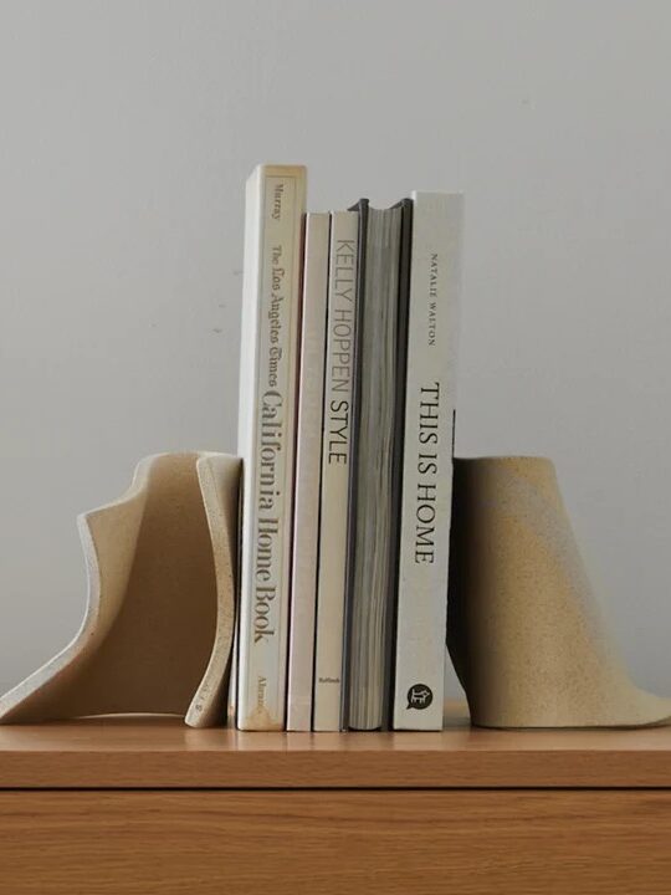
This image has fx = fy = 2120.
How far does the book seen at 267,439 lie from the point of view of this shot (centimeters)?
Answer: 101.9 cm.
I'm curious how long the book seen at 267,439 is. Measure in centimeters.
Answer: 27.0 cm.
